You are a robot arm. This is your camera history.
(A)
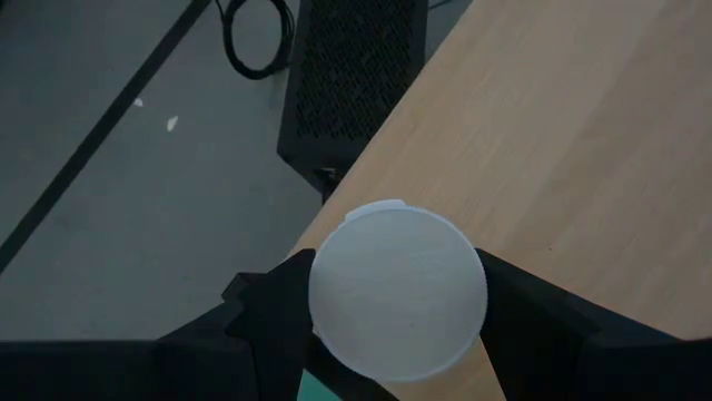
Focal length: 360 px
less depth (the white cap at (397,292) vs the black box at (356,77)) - The white cap.
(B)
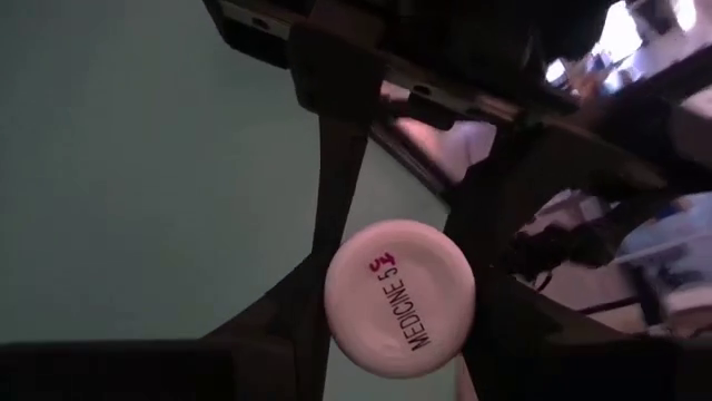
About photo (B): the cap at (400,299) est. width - 3 cm.
